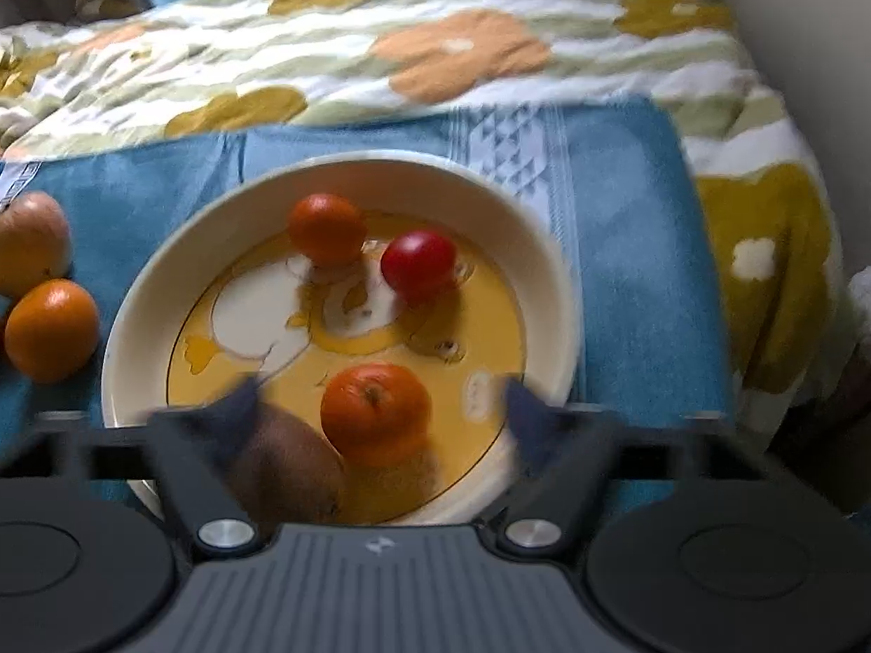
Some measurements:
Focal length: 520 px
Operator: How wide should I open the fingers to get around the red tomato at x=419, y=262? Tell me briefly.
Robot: The red tomato at x=419, y=262 is roughly 3.3 cm across.
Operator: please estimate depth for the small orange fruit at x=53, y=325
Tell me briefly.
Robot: The range from the camera to the small orange fruit at x=53, y=325 is 23.0 cm.
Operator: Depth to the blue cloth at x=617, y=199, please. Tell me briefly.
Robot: The blue cloth at x=617, y=199 is at a depth of 25.3 cm.
